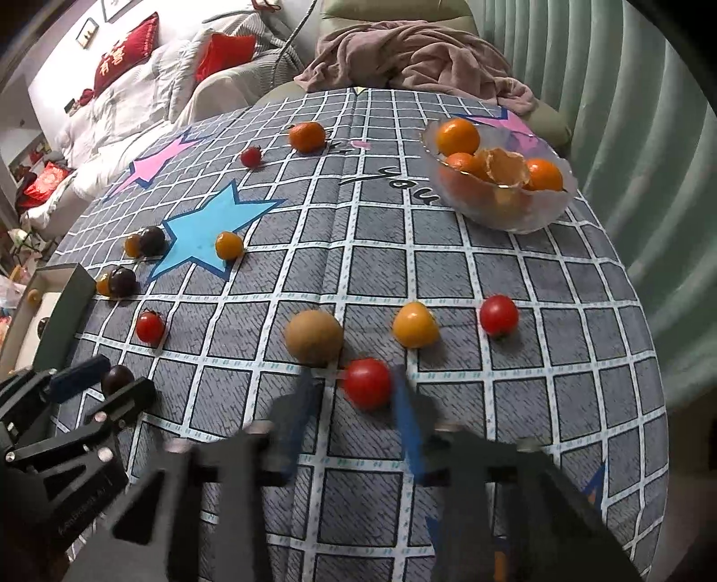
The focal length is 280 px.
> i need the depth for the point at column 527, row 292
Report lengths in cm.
14.9
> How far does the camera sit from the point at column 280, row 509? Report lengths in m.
0.098
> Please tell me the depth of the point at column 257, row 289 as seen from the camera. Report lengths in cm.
16.5
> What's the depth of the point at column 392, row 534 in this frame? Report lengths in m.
0.089
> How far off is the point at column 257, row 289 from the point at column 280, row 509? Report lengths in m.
0.125
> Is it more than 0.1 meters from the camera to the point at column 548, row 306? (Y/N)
Y
